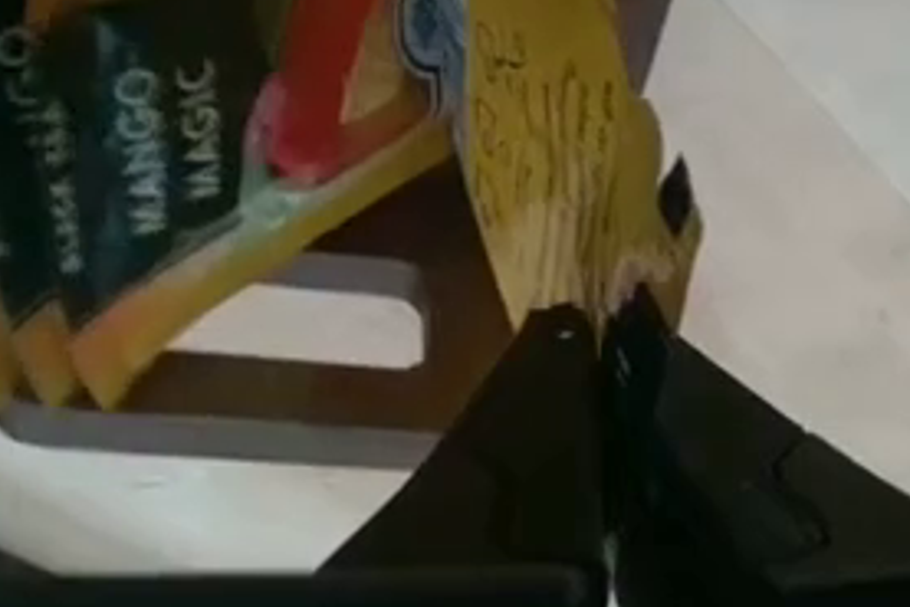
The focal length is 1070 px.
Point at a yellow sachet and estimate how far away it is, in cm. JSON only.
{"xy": [550, 139], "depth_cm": 9.8}
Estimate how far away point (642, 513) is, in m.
0.081
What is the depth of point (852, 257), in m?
0.205
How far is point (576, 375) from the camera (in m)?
0.086
